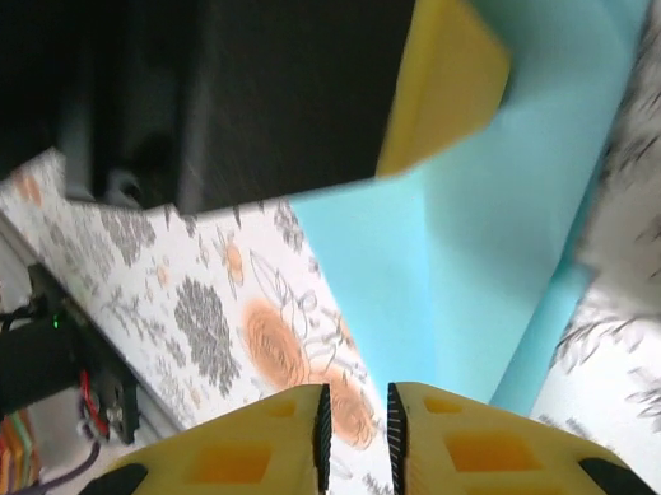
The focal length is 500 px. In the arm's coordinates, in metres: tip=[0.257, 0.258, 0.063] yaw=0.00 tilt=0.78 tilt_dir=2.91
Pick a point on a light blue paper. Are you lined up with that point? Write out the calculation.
Light blue paper: at (440, 257)
Spot straight below the gripper: (495, 312)
Offset right in the picture ≈ -0.018 m
Offset up in the picture ≈ 0.012 m
Picture right, in the arm's axes = (cos(yaw), sin(yaw)) = (cos(0.00), sin(0.00)) = (1.000, 0.000)
Picture up, in the arm's axes = (-sin(yaw), cos(yaw)) = (0.000, 1.000)
Move = offset right × picture right + offset up × picture up = -0.018 × (1.000, 0.000) + 0.012 × (0.000, 1.000) = (-0.018, 0.012) m
Target = tip + move = (0.257, 0.258) + (-0.018, 0.012) = (0.239, 0.270) m
Distance to move = √((-0.018)² + 0.012²) = 0.022 m
Lined up (within 0.02 m)? 0.022 ≥ 0.02, so no
